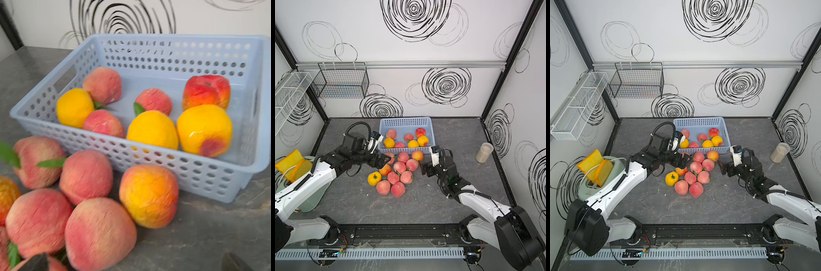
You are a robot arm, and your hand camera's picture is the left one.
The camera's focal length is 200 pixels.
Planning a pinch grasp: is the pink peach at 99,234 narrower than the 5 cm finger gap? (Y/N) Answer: N
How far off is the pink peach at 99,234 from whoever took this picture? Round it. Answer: roughly 18 cm
